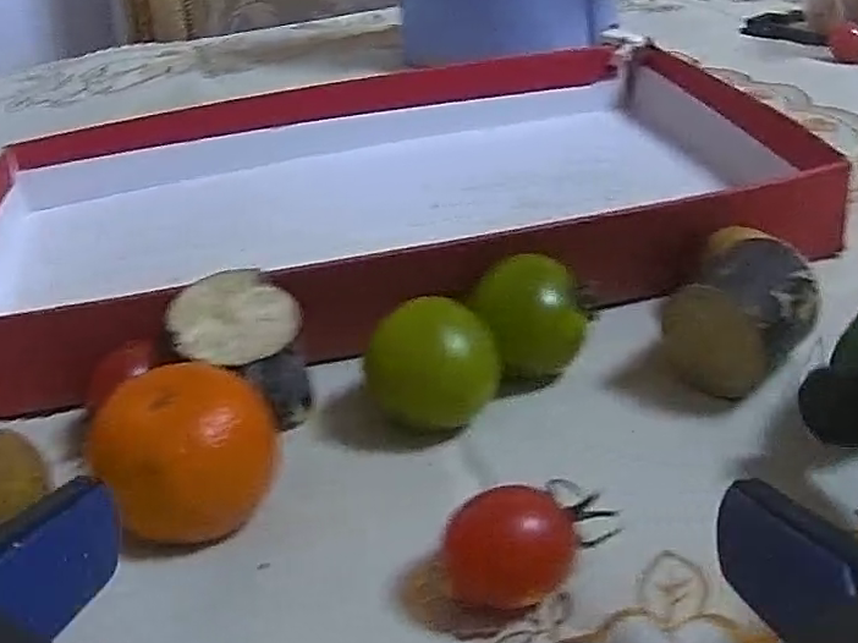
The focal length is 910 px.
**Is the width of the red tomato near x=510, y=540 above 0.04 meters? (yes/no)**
No

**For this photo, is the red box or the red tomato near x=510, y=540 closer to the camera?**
The red tomato

